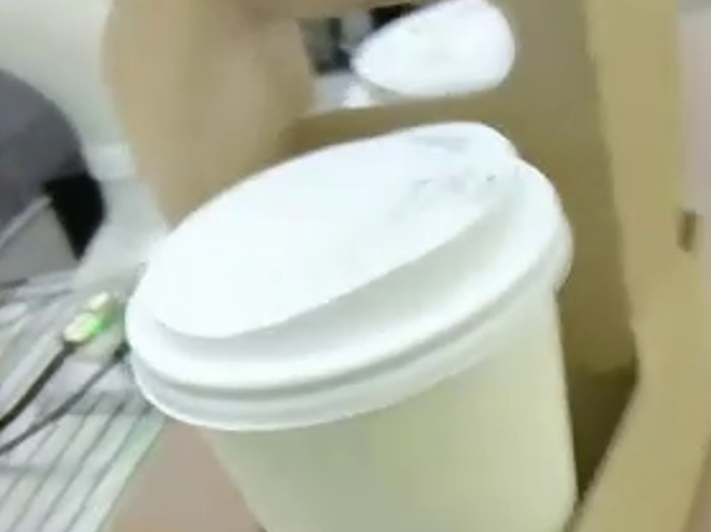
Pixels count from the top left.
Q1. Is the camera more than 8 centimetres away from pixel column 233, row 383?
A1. Yep.

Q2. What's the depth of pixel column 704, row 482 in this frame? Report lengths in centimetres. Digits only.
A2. 31

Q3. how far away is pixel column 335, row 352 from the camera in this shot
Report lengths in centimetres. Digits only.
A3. 15

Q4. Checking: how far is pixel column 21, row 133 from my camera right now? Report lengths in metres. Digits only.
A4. 3.67

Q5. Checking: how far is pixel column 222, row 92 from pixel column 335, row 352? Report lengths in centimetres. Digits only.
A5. 10

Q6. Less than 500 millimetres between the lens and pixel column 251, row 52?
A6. Yep.

